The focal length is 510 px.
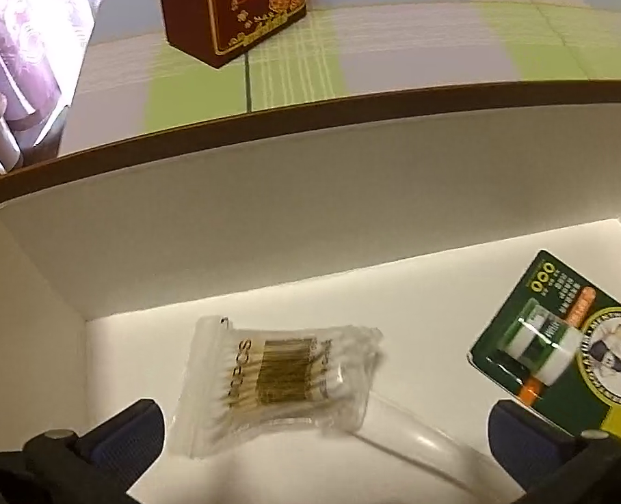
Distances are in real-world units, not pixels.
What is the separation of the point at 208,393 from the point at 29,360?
3.59 inches

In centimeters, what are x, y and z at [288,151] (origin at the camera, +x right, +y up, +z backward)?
(-0.8, 3.9, -19.4)

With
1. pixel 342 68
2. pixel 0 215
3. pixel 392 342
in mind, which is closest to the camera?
pixel 0 215

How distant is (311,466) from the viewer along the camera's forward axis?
0.725ft

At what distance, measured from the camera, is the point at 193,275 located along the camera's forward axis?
249 millimetres

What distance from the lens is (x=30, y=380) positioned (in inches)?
7.09

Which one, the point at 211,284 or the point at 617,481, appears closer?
the point at 617,481

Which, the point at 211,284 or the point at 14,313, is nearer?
the point at 14,313

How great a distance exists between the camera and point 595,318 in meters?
0.255

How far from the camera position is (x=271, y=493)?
21.4 centimetres

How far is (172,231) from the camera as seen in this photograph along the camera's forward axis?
0.218 metres

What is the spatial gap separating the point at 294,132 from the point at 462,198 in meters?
0.099

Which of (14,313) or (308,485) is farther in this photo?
(308,485)

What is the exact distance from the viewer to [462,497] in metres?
0.208

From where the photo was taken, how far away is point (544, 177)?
0.792 ft

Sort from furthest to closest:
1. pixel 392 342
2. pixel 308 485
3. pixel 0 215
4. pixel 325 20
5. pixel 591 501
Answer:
pixel 325 20
pixel 392 342
pixel 308 485
pixel 0 215
pixel 591 501

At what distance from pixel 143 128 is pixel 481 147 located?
24.3 cm

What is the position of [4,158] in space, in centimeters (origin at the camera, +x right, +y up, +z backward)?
(-86.7, 27.5, -124.5)

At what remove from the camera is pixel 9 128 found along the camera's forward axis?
4.505 ft

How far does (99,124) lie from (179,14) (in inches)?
4.19

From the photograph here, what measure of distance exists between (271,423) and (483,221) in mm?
152

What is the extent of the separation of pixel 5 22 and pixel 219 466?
58.50 inches

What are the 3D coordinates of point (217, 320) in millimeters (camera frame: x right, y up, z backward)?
(-48, -35, -260)
